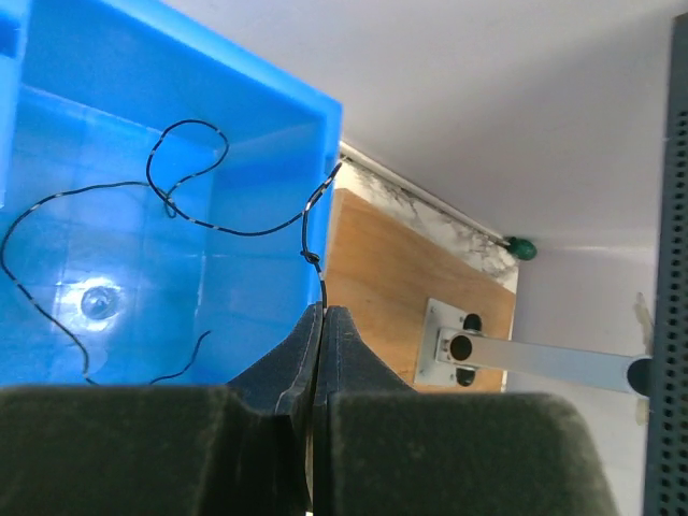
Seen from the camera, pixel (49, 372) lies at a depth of 0.226 m.
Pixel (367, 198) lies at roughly 0.421 m from the camera.
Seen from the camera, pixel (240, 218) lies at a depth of 0.264 m.
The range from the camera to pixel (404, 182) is 0.469 m.
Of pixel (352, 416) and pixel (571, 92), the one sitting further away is pixel (571, 92).
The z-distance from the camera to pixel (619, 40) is 0.225 m.
